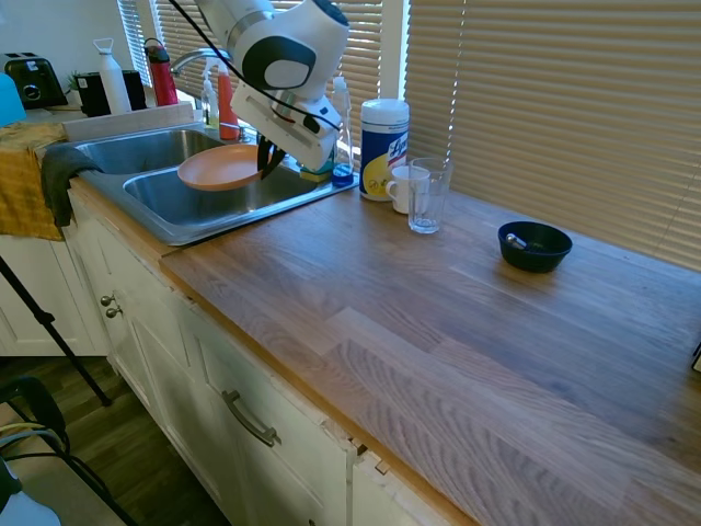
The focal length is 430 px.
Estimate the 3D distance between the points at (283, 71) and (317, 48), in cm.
6.5
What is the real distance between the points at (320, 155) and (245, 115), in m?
0.16
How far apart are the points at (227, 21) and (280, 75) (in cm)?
9.9
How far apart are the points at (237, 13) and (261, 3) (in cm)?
3.6
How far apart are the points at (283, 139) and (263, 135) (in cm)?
4.7
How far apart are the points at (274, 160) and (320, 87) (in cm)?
18.1
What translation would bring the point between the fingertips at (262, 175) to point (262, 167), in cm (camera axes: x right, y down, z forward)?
0.6, -1.1, -2.8
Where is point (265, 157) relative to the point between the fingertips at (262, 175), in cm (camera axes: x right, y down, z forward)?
1.5, -2.6, -4.5
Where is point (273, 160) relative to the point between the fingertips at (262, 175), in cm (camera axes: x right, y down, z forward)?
3.1, -1.9, -4.8
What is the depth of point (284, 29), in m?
0.58
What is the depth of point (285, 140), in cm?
76.8
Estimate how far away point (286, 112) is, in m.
0.71
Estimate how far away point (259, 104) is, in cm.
75.1
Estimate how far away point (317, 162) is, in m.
0.76
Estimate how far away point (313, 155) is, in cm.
75.9
